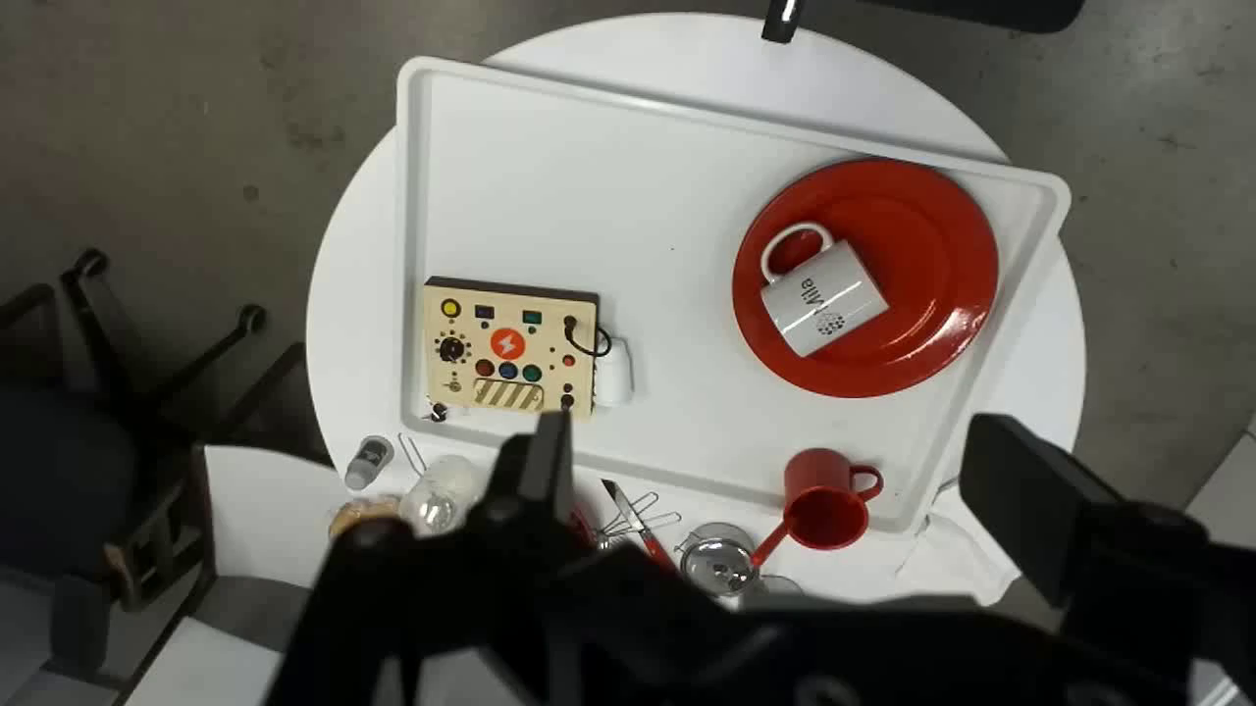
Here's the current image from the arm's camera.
1. Can I get the width of the cup at (821, 300)? [centimetres] Number only.
9.8
2. For this image, determine the depth of the tray. [centimetres] Number only.
75.4
